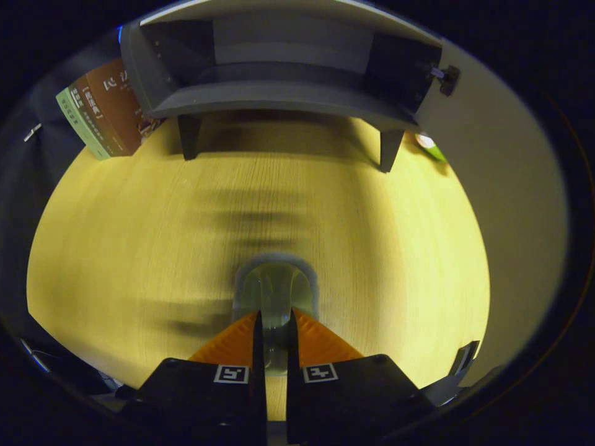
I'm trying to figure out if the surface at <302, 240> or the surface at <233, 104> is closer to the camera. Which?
surface at <233, 104>
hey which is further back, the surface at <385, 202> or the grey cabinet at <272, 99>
surface at <385, 202>
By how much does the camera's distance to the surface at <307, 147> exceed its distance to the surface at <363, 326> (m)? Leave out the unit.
0.104
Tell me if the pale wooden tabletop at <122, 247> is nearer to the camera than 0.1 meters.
No.
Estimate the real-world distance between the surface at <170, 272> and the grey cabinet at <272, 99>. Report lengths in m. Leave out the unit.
0.219
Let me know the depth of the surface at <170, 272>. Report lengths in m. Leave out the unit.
0.171
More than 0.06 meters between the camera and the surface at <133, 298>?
Yes.
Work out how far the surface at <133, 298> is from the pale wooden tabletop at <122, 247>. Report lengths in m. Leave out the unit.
0.072
